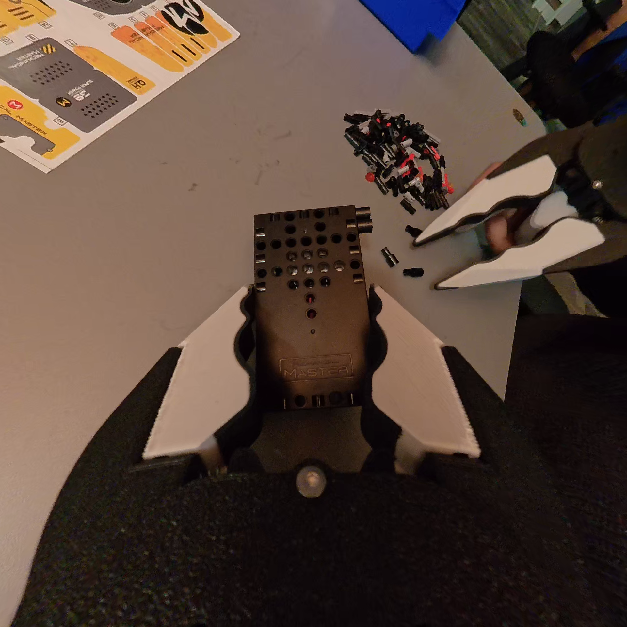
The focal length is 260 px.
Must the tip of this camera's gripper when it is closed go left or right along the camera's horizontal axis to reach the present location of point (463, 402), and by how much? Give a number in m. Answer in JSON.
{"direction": "right", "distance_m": 0.041}

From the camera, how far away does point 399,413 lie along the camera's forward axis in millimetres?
69

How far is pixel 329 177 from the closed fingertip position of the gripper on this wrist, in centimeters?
11.1

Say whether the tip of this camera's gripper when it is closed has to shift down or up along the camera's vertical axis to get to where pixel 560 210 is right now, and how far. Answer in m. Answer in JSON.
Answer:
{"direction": "up", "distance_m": 0.063}

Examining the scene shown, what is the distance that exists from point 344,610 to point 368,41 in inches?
17.27

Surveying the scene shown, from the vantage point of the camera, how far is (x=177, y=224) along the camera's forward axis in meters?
0.149

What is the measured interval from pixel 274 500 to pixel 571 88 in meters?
2.394

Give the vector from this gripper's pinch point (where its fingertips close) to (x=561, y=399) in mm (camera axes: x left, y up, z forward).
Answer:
(-188, -80, 47)

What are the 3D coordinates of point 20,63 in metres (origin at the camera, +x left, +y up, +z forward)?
(0.154, 0.131, 0.138)

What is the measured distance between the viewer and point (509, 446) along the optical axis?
0.062 meters

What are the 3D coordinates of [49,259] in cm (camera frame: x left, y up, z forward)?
(12.0, 2.5, 12.0)

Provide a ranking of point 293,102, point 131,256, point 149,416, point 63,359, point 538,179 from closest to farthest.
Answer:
point 149,416 → point 63,359 → point 131,256 → point 538,179 → point 293,102

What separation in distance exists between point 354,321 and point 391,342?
0.112ft

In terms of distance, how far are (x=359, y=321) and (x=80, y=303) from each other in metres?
0.128

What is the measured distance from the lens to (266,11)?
9.30 inches

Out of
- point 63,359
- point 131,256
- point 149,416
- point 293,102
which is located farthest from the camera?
point 293,102

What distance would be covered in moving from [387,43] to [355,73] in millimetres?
103

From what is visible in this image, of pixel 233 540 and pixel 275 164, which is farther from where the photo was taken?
pixel 275 164

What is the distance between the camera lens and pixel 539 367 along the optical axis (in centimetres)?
22.8

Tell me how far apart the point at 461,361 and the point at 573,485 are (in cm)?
16.8

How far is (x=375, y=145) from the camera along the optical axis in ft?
0.785

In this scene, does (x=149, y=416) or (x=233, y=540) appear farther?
(x=149, y=416)

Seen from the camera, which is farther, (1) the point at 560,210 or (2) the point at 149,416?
(1) the point at 560,210

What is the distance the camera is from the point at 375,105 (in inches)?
10.48

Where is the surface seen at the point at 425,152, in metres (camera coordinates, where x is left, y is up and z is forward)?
(-0.116, 0.167, 0.273)

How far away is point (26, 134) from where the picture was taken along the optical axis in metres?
0.130

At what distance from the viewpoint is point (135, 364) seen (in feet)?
0.400
